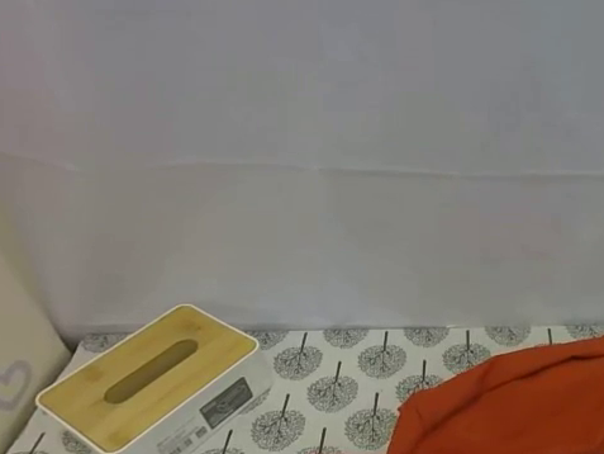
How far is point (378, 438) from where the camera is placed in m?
0.53

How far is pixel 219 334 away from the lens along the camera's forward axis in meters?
0.61

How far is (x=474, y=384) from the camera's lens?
1.661ft

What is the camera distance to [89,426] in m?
0.55

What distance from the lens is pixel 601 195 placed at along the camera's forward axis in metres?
0.51

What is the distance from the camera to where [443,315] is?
0.63 m

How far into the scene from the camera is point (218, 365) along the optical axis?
57.6 cm

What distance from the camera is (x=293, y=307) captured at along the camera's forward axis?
666 mm

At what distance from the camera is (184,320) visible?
647mm
